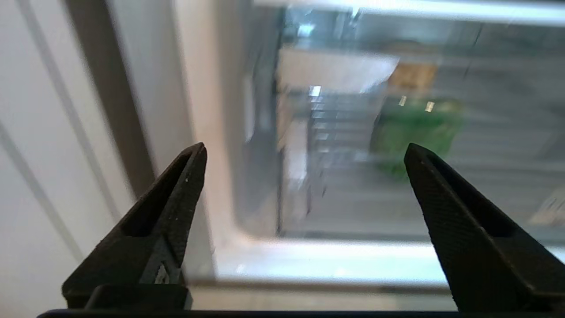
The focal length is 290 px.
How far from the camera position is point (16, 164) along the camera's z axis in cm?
18.8

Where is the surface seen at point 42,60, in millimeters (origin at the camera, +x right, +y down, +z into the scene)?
(-126, -51, 148)

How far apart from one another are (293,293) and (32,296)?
0.915 ft

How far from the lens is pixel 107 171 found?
0.202 metres

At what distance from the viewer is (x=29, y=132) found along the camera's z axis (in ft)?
0.566

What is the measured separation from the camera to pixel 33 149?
18.0cm

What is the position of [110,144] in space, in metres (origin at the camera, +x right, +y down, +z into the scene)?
(-0.120, -0.010, 0.195)

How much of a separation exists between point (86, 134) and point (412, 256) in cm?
24.4

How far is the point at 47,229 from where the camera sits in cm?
22.8

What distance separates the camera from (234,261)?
0.677 feet

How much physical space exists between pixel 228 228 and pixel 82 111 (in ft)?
0.395

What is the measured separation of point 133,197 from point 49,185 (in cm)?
5.4

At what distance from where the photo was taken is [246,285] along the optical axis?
229 millimetres

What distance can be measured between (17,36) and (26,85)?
0.026 metres

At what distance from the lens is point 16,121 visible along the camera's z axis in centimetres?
16.8

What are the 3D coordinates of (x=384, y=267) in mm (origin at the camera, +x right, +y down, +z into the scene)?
(77, 82, 215)

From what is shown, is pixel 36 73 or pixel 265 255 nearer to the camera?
pixel 36 73

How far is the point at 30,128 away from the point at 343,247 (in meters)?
0.216

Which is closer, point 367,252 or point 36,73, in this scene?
point 36,73

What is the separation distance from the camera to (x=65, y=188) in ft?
0.663
